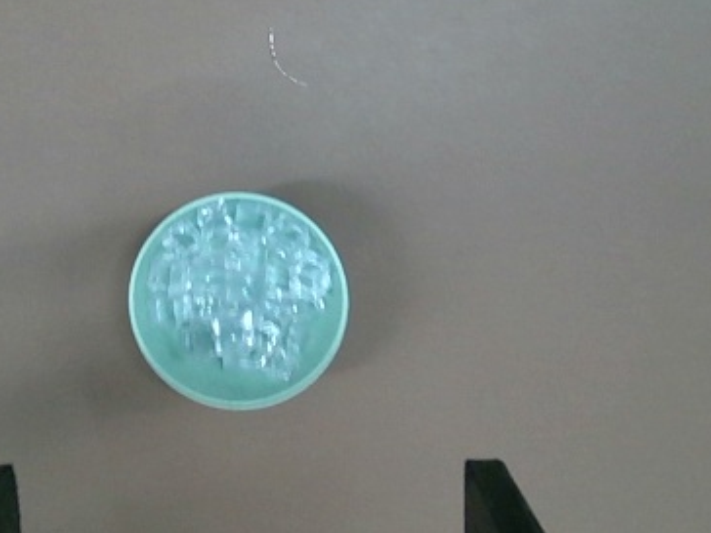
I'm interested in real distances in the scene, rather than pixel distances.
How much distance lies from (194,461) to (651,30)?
1.389ft

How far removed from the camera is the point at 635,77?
1.650 ft

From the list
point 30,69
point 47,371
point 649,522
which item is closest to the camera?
point 30,69

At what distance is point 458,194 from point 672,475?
0.825 feet

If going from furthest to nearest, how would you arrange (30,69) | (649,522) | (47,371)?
(649,522)
(47,371)
(30,69)

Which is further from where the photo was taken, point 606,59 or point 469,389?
point 469,389

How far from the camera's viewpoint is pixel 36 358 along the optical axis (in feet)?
1.674

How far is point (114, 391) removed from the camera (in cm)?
51.9

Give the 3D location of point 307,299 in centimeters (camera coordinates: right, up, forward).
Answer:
(-3.1, -2.0, 47.8)

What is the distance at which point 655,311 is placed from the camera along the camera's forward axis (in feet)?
1.757

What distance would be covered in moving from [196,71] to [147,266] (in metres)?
0.132

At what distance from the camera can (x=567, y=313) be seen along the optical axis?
1.743ft

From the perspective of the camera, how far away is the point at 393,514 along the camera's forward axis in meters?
0.551

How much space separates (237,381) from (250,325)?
37 millimetres

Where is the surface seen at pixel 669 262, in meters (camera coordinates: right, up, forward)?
(0.210, 0.004, 0.529)

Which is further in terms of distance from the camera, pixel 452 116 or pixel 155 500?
pixel 155 500

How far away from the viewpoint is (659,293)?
0.533 meters

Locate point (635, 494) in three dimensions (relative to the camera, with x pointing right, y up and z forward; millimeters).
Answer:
(194, -158, 561)

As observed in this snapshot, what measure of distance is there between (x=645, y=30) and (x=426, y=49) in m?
0.143

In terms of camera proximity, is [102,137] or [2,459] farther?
[2,459]

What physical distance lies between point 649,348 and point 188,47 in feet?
1.221

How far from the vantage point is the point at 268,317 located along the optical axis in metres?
0.480

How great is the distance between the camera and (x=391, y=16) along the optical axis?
48.3 centimetres
